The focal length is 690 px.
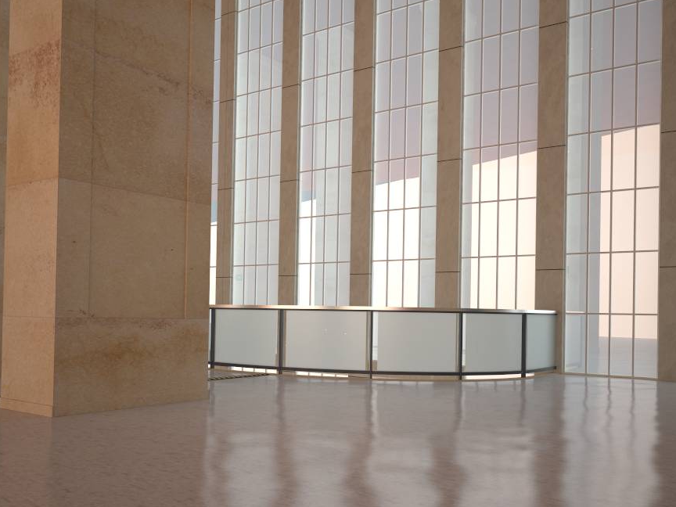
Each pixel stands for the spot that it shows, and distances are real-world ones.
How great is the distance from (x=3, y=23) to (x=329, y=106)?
37.0 ft

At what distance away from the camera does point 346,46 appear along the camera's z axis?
979 inches

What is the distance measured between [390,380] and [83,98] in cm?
934

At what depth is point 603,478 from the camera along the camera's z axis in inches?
263

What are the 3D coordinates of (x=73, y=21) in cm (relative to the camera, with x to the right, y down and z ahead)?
(-395, -345, 1068)

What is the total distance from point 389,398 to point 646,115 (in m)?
11.2

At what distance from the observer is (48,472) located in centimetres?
662

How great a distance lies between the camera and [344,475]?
262 inches

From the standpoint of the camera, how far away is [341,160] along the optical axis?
24.6 m

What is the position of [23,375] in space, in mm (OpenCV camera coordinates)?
(-4828, 1878, 10564)

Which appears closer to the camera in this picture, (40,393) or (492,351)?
(40,393)

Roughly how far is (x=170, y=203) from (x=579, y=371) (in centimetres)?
1258

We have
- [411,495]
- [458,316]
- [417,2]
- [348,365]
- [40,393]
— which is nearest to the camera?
[411,495]

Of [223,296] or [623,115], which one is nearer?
[623,115]

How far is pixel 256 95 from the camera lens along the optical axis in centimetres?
2732

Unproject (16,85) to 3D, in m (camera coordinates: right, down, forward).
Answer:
(-5.05, -2.63, 11.19)

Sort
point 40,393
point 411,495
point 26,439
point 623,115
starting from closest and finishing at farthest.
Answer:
point 411,495 → point 26,439 → point 40,393 → point 623,115

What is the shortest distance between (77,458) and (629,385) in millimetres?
13218

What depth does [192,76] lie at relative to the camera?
1253 cm

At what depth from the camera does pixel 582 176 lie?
19490 millimetres

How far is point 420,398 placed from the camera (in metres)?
12.9

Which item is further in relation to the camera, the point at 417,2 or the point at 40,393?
the point at 417,2

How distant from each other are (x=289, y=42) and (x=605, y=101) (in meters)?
12.1
